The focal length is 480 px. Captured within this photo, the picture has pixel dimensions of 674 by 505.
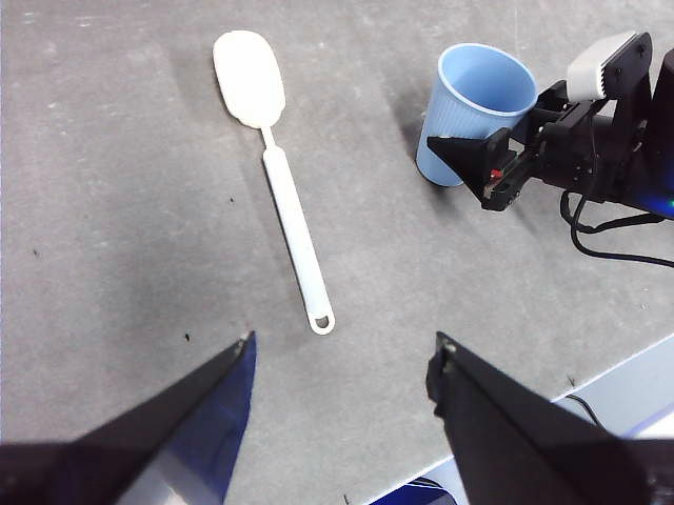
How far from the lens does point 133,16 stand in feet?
1.506

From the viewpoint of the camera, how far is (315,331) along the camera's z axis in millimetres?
370

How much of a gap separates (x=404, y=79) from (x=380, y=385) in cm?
33.2

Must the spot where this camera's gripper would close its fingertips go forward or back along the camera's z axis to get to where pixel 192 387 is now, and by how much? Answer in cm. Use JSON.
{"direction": "back", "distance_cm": 3.5}

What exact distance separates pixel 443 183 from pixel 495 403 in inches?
15.37

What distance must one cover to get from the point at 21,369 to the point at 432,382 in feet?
0.961

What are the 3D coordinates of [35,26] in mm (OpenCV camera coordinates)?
(-275, -202, 424)

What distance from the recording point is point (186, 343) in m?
0.343

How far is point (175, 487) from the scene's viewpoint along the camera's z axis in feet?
0.274

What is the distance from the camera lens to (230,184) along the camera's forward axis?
408 millimetres

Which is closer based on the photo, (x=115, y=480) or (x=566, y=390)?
(x=115, y=480)

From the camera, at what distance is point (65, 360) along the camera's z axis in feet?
1.042

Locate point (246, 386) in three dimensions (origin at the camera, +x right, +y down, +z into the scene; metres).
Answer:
(-0.024, 0.033, 0.120)

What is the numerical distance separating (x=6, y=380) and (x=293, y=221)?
223mm

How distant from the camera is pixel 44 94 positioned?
0.398 metres

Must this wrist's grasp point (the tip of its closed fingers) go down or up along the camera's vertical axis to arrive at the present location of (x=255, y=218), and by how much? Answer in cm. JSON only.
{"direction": "up", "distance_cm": 5.6}

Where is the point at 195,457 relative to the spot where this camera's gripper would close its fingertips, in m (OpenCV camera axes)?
(-0.028, 0.012, -0.042)

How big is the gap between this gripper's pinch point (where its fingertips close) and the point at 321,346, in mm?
240

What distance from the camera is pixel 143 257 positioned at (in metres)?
0.361

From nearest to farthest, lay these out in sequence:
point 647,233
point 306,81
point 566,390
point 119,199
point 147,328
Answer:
point 147,328 < point 119,199 < point 566,390 < point 306,81 < point 647,233

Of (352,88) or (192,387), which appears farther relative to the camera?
(352,88)

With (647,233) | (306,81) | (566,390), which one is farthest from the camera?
(647,233)

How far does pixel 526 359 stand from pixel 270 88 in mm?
320

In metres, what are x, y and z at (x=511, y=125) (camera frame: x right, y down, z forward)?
(0.128, -0.099, 0.371)

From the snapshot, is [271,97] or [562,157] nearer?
[562,157]

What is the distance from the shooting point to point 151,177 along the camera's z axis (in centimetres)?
39.1

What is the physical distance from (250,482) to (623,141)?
336 millimetres
